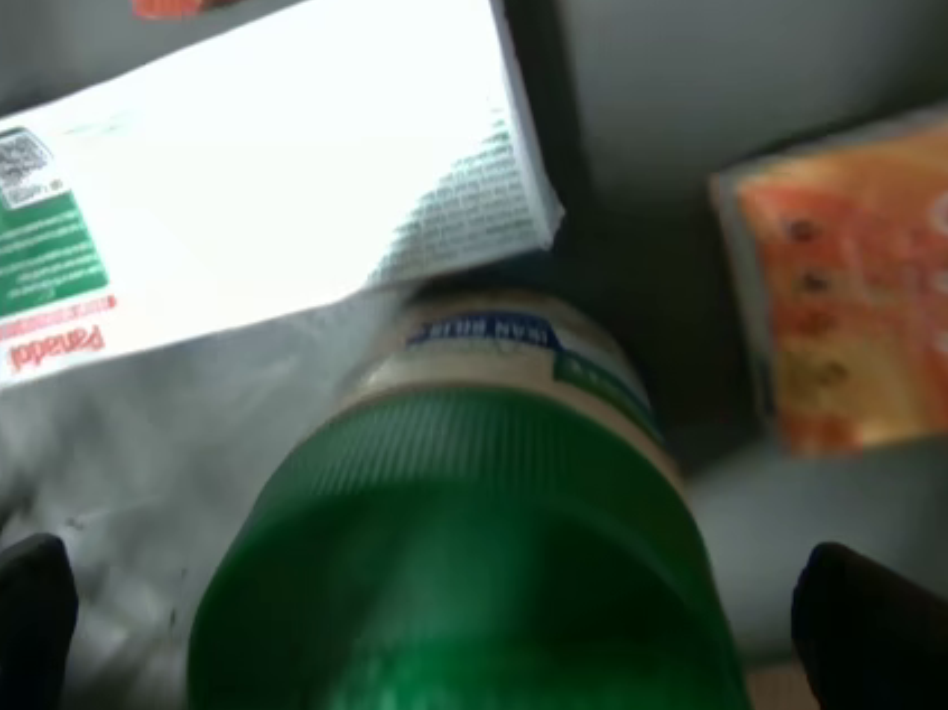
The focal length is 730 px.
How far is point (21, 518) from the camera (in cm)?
18.6
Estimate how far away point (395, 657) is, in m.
0.072
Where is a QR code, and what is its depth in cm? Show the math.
Pixel: (12, 157)
Opposite edges: (6, 135), (28, 201)
Size in pixels = sqrt((28 - 6)^2 + (201 - 135)^2) = 70 px
True size ≈ 1.2 cm
Depth = focal length * true size / size in pixels = 730 * 1.2 / 70 = 12.5 cm
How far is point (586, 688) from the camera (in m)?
0.070
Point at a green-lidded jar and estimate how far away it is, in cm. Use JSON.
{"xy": [460, 585], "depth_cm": 7.2}
